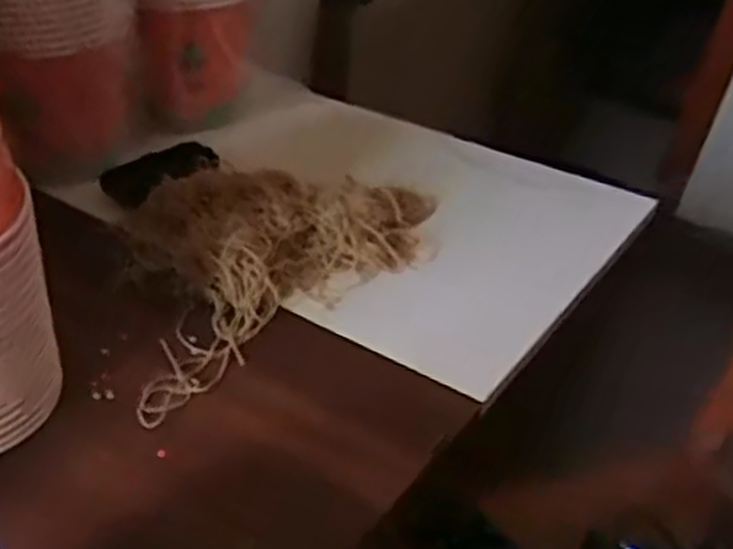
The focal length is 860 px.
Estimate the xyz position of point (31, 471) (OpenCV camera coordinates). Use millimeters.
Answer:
(-212, 124, 507)

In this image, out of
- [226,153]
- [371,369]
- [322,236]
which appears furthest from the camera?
[226,153]

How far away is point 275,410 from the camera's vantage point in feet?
1.876

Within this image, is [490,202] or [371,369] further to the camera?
[490,202]

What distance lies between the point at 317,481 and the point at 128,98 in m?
0.456

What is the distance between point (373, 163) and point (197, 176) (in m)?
0.285

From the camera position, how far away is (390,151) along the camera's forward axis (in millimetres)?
966

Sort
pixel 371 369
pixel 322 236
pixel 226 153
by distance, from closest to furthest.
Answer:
pixel 371 369, pixel 322 236, pixel 226 153

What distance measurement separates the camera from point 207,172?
2.439 feet

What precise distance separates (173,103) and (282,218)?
0.252 metres

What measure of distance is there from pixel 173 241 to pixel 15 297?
217mm

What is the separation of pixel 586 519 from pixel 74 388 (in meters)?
0.679

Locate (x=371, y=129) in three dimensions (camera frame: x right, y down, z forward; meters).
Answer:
(-0.002, -0.154, 0.967)

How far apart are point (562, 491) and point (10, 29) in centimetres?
76.3

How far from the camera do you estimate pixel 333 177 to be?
99.9cm

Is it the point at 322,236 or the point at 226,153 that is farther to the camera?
the point at 226,153

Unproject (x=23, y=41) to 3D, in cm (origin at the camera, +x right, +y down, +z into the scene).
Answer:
(-28.4, -19.3, 69.0)

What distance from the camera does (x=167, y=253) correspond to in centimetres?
68.3

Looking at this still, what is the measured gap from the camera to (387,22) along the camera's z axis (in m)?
1.091

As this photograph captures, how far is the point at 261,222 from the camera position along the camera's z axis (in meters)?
0.694

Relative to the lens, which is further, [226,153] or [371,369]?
[226,153]

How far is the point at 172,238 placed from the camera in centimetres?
69.2

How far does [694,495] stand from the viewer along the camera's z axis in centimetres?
102.7
